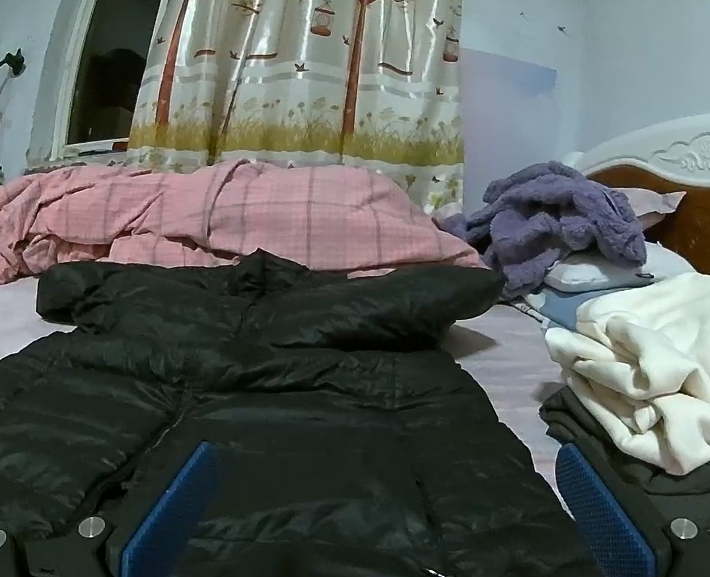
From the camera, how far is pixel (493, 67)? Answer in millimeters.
I'd estimate 1309mm.
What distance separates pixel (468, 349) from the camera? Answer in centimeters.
Estimated at 54.7cm.
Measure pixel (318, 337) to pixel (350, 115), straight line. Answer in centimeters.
I get 108.3cm.
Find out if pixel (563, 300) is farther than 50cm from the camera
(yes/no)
Yes
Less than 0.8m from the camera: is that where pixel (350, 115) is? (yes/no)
No
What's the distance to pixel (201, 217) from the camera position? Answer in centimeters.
I'd estimate 68.4cm.
